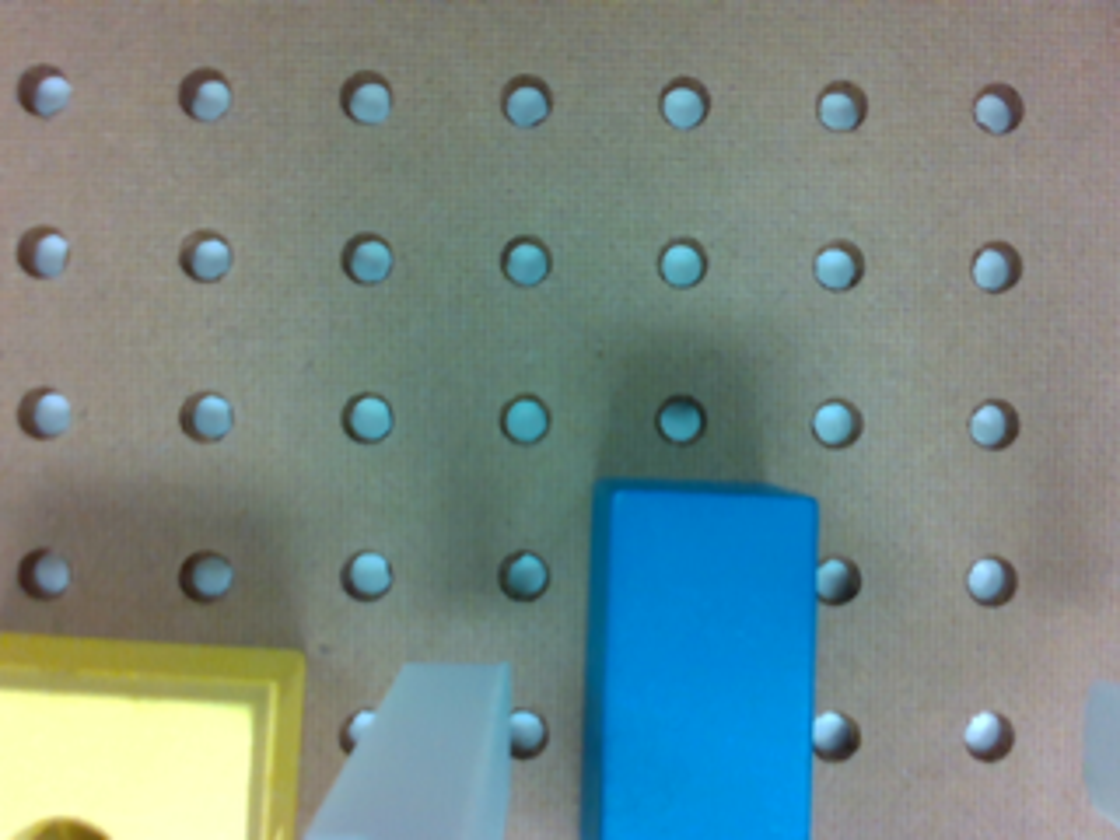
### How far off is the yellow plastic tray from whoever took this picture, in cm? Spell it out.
Fourteen centimetres.

